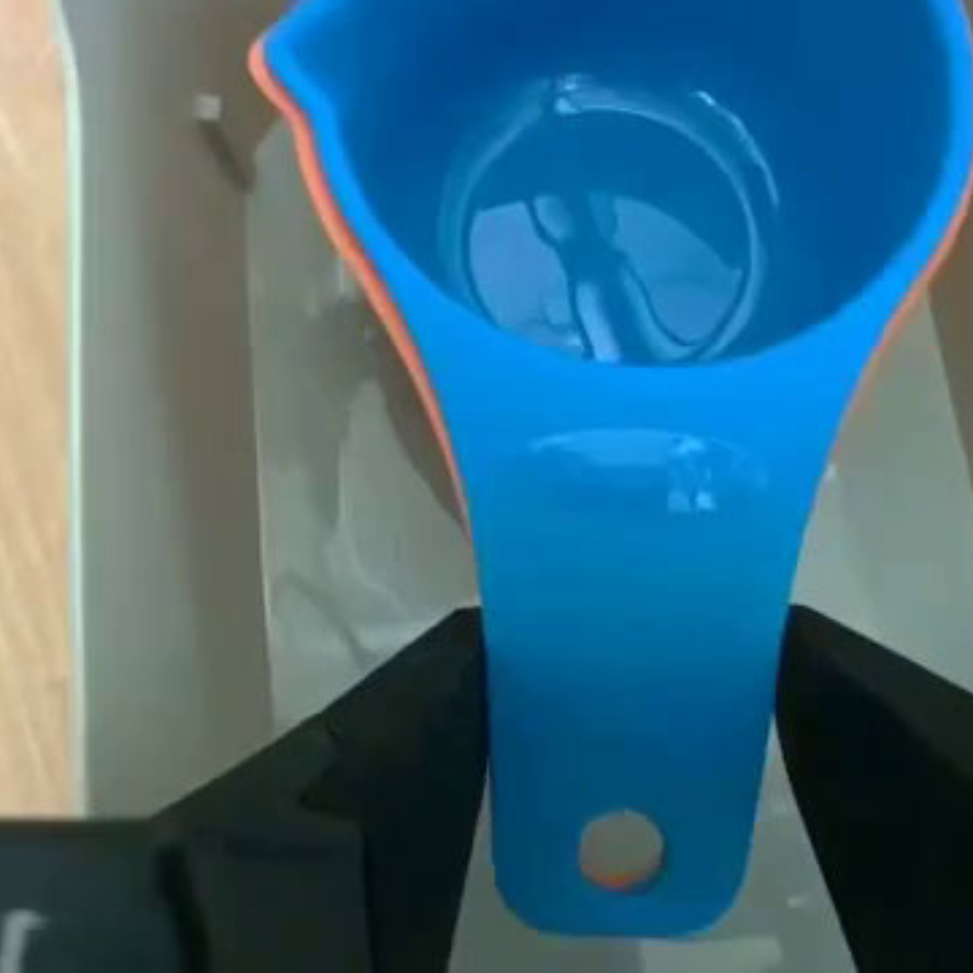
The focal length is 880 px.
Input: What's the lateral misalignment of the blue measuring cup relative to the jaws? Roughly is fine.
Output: 2 mm to the right
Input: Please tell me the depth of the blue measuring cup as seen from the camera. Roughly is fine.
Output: About 119 mm
